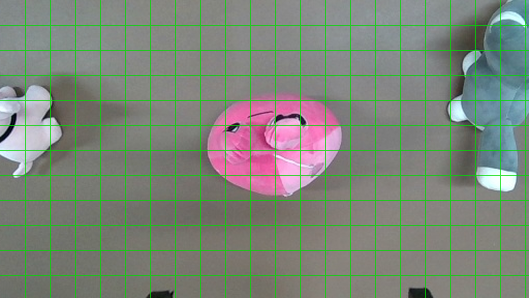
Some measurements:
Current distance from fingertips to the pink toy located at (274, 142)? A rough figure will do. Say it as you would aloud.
thirty-one centimetres
